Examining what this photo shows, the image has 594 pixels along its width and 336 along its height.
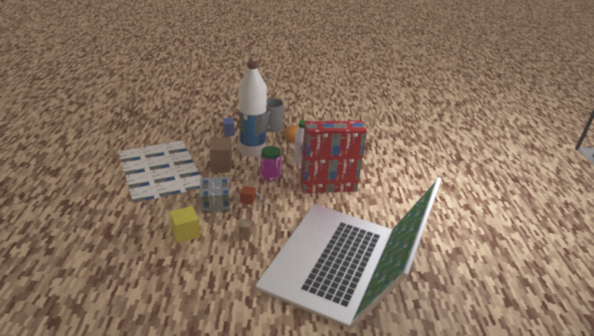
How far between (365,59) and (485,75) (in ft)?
1.996

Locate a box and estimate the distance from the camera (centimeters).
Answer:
(220,155), 136.1 centimeters

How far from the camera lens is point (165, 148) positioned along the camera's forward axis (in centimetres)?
149.9

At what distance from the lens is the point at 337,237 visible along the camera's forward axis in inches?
45.49

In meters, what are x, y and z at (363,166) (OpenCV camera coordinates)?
(0.219, -0.003, 1.470)

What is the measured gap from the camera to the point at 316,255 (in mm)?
1097

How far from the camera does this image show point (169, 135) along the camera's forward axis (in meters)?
1.571

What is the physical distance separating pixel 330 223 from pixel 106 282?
568 mm

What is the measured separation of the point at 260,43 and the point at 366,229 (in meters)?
1.588

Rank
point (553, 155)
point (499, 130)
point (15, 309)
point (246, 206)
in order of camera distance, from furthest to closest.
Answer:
point (499, 130) > point (553, 155) > point (246, 206) > point (15, 309)

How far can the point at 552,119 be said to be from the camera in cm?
186.0

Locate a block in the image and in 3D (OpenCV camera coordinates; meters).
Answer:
(185, 224), at (-0.278, 0.140, 1.104)

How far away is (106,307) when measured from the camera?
3.115ft

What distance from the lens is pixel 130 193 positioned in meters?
1.282

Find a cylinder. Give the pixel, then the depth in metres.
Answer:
[244, 229], 1.130 metres

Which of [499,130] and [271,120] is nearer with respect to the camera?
[271,120]

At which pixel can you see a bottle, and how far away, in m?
(252, 112), 1.393 m

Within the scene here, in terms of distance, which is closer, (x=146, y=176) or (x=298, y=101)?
(x=146, y=176)

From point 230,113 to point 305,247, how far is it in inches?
31.31

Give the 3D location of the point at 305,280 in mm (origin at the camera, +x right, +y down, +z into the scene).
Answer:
(19, 260, 1029)

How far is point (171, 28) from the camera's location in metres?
2.612
